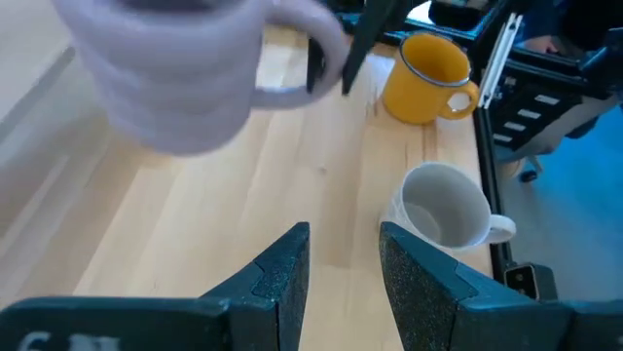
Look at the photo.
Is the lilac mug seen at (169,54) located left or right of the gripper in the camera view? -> left
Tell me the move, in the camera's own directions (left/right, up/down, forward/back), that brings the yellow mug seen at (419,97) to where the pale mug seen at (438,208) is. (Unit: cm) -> 0.4 to the right / 15.8 down / 6.4 back
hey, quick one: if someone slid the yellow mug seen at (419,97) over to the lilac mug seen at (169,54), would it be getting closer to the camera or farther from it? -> closer
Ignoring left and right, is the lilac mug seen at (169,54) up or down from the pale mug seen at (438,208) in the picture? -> up
